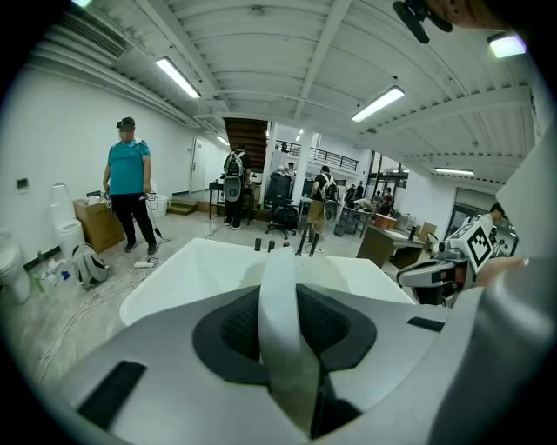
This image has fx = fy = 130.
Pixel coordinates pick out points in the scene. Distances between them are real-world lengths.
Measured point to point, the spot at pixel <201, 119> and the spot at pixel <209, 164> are 2.3 m apart.
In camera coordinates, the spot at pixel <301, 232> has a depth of 3.0 m.
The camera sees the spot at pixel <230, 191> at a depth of 2.3 m.
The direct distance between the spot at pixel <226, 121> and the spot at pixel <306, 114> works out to 2.1 m.
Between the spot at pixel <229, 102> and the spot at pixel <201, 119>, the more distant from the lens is the spot at pixel <201, 119>.
